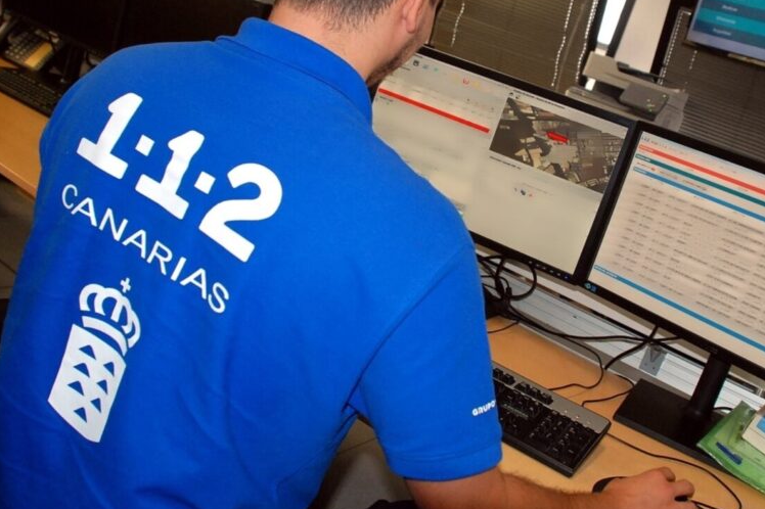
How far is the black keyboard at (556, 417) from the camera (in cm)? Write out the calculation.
Opposite edges: (492, 377), (606, 434)
Real size ≈ 19.3 cm
Size in pixels = √((606 - 492)² + (434 - 377)²) = 127 px
Focal length ≈ 740 px
Distance from the camera = focal length · real size / size in pixels = 740 · 19.3 / 127 = 112.5 cm
